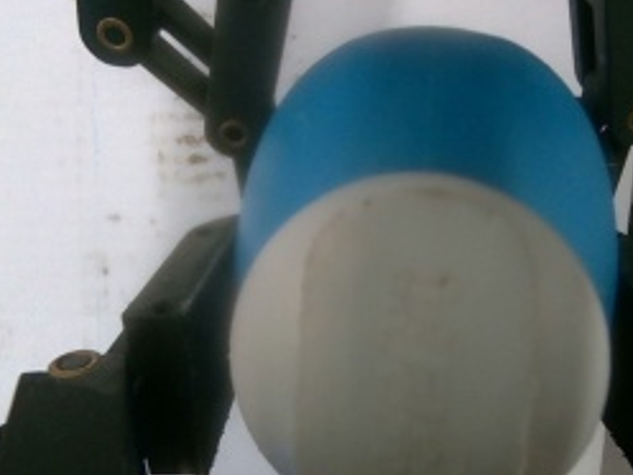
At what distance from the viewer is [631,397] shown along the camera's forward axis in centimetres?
7.5

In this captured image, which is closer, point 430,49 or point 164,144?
point 430,49

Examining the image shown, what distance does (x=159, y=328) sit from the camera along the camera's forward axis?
0.070 m

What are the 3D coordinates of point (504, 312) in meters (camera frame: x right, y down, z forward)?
(0.019, 0.008, 0.055)

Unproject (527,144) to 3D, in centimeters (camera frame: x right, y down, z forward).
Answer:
(2.3, -1.0, 6.0)

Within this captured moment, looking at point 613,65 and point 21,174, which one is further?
point 21,174

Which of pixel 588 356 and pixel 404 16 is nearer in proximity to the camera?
pixel 588 356

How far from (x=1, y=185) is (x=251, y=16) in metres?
0.312

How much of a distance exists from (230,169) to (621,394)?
26.3 centimetres

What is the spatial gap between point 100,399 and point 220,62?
0.050 meters

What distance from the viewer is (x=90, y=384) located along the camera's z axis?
0.066m

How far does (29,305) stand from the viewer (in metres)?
0.342

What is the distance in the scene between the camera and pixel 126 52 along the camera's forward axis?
3.23 inches

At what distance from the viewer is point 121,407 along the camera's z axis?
0.062m

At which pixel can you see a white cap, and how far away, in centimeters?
[419,353], 5.6 centimeters

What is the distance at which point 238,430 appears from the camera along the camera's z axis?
0.330 meters

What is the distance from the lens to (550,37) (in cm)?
28.6

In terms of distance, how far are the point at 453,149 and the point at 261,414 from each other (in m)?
0.036
